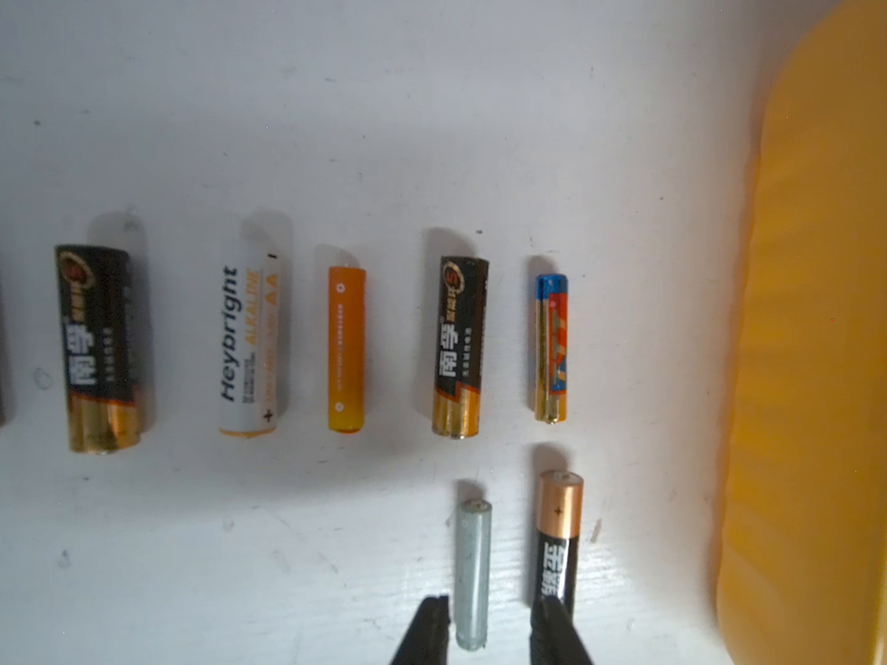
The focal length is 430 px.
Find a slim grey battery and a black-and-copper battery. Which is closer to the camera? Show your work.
Slim grey battery: pixel (471, 510), depth ≈ 13.3 cm
Black-and-copper battery: pixel (92, 270), depth ≈ 10.3 cm
Compare the depths: 10.3 < 13.3
Closer: black-and-copper battery
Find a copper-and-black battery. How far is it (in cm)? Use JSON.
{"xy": [560, 486], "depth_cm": 13.0}
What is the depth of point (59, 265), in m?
0.102
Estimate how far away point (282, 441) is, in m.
0.126
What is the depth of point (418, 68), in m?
0.122
